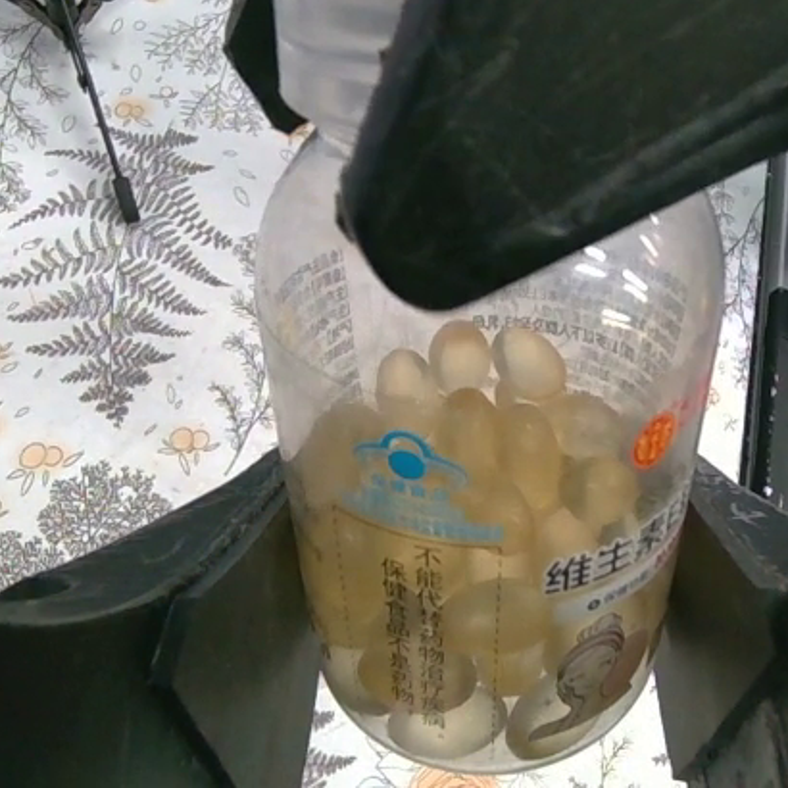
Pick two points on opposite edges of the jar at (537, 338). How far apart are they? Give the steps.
Actual size ≈ 4.4 cm
Opposite edges: (262, 338), (715, 338)
Size in the image = 715 - 262 = 453 px
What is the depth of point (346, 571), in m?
0.086
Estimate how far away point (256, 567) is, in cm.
9.1
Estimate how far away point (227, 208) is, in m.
0.416
